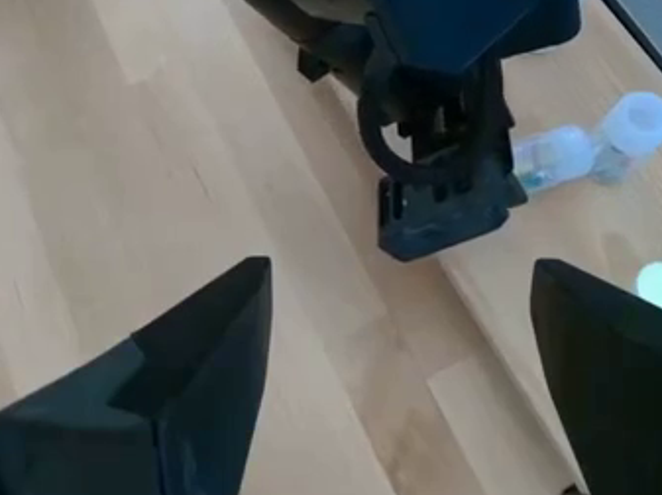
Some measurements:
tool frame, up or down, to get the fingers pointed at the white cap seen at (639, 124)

down

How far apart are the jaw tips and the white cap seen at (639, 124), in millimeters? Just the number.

290

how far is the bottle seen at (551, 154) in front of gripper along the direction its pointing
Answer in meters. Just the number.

0.267

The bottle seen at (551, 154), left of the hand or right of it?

right

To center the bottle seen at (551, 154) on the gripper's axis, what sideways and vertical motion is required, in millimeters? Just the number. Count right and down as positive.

120, 62

